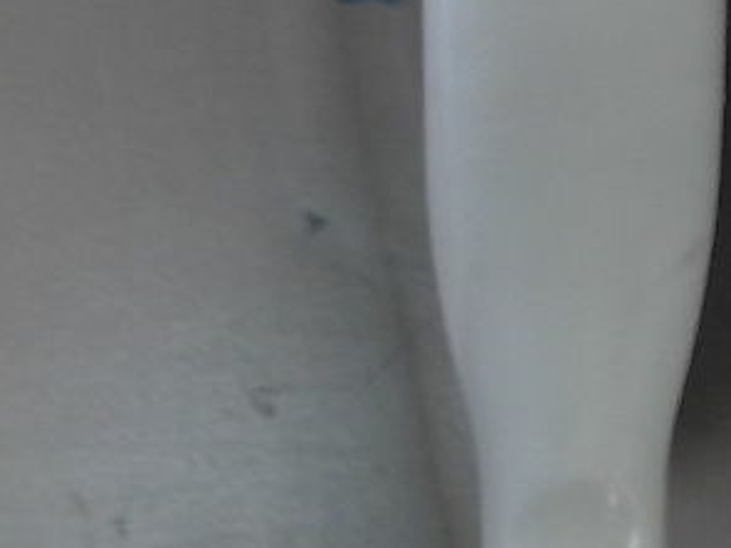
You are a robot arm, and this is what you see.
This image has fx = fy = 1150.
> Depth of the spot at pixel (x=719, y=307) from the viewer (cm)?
Around 19.1 centimetres.
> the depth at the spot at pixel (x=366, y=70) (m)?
I'd say 0.209 metres.
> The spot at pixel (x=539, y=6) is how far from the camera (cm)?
It's roughly 13.4 centimetres from the lens.
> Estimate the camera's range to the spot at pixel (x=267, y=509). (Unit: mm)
222 millimetres or so.
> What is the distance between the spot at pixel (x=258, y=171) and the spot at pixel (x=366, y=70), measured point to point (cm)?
The distance is about 2.8 centimetres.
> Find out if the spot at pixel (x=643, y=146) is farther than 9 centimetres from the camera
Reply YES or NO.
YES
